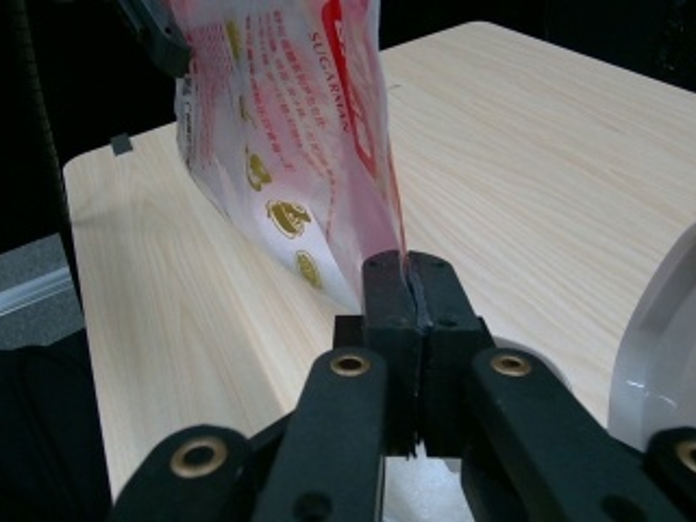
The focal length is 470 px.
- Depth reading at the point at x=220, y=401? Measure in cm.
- about 28.7 centimeters
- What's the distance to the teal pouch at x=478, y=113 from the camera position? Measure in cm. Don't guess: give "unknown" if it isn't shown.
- unknown
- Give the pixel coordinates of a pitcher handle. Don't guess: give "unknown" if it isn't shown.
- unknown
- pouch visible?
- yes
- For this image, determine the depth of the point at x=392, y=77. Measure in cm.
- about 57.6 centimeters
